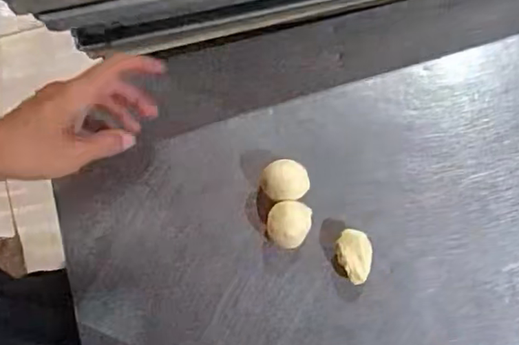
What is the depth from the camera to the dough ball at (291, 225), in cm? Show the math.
Edges: (288, 200), (288, 250)
Real size parallel to the image plane ≈ 4.8 cm
Size in pixels = 250 - 200 = 50 px
Focal length ≈ 550 px
Depth = focal length · real size / size in pixels = 550 · 4.8 / 50 = 52.8 cm
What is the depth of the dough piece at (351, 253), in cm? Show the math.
Edges: (353, 229), (353, 285)
Real size parallel to the image plane ≈ 5.4 cm
Size in pixels = 285 - 229 = 56 px
Depth = focal length · real size / size in pixels = 550 · 5.4 / 56 = 53.0 cm
